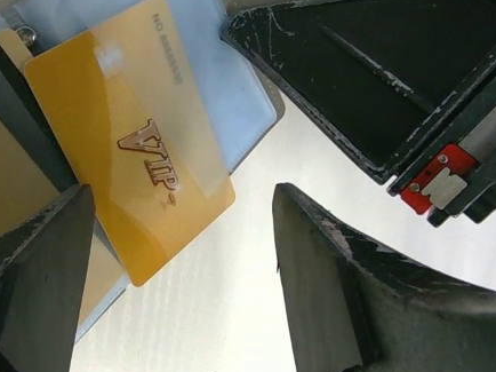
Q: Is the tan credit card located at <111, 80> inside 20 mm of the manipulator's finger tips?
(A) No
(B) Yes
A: A
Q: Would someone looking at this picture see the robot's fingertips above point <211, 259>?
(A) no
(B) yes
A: B
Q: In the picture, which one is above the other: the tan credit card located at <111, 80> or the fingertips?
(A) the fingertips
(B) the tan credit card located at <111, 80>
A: B
